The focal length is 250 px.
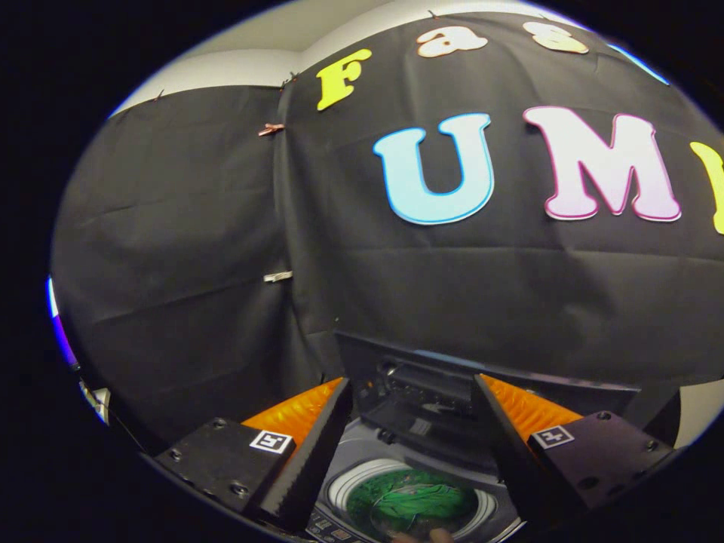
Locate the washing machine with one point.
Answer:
(406,483)

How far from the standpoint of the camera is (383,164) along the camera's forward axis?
63.4 cm

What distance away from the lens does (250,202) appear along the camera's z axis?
877mm

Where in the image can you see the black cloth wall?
(172, 249)

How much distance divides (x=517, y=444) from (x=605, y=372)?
605mm

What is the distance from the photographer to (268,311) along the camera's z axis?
36.35 inches

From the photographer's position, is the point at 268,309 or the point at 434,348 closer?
the point at 434,348

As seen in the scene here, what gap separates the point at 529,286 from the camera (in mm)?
448

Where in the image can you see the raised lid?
[443,377]

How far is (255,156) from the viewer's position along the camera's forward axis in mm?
876

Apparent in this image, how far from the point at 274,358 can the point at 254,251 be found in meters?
0.494

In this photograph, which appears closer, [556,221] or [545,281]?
[556,221]

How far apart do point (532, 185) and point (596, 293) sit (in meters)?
0.306

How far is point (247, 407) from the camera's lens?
0.822 metres

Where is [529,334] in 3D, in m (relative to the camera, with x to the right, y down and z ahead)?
(0.381, 0.169, 0.461)

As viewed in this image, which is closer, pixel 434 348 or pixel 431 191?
pixel 431 191

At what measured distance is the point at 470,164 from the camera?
482 millimetres

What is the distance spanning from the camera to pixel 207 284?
76.7cm

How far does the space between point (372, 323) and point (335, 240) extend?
331 millimetres

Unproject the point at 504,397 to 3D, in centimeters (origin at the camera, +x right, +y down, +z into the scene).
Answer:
(7.1, 7.6, 9.7)
